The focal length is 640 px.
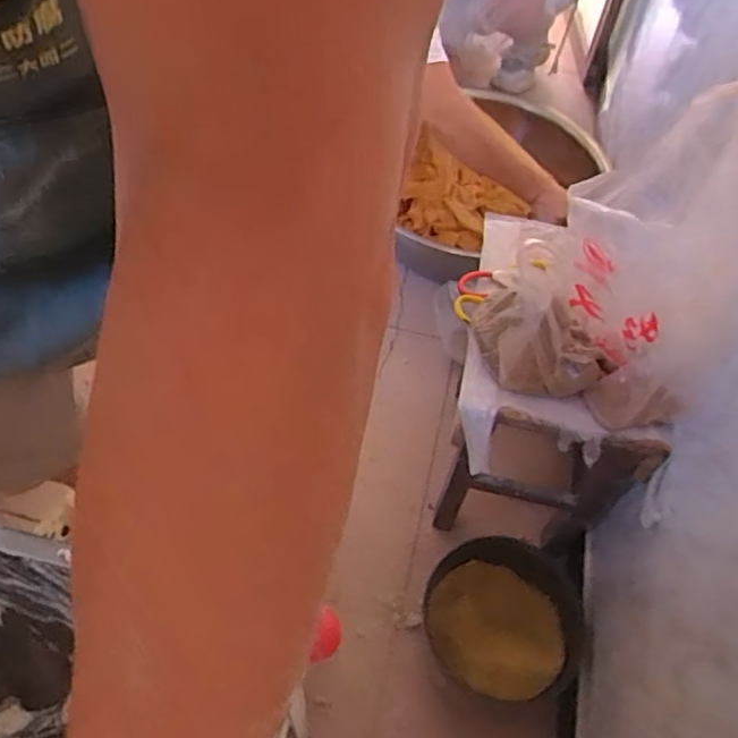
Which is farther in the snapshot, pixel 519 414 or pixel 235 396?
pixel 519 414

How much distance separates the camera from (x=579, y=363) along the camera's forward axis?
78.8 cm

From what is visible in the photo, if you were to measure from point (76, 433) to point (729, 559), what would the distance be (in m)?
0.735

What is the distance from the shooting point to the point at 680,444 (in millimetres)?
762

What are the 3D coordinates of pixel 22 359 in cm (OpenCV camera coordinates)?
(-29.9, -0.8, 55.4)

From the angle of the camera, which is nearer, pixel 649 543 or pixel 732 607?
pixel 732 607

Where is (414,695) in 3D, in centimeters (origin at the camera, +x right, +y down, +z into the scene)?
(6.6, 47.9, 94.3)

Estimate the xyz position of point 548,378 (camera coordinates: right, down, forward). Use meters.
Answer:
(0.222, 0.011, 0.799)

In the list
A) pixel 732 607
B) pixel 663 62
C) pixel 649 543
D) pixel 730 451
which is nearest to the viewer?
pixel 732 607

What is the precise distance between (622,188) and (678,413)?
0.983 feet

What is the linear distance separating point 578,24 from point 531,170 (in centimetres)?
114.1

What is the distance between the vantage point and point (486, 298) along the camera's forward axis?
837 millimetres

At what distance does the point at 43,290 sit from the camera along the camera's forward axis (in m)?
0.547

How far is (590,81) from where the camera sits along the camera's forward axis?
1875 millimetres

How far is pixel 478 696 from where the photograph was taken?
2.973 ft

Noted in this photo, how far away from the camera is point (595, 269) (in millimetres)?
704

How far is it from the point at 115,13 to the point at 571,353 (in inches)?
28.16

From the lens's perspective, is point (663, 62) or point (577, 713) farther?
point (663, 62)

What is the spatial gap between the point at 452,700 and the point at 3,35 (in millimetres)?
926

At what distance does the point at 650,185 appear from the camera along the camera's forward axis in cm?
78.0

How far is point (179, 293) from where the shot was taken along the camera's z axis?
0.158m

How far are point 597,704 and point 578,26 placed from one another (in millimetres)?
1939

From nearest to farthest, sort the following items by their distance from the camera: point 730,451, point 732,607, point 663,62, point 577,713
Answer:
1. point 732,607
2. point 730,451
3. point 577,713
4. point 663,62
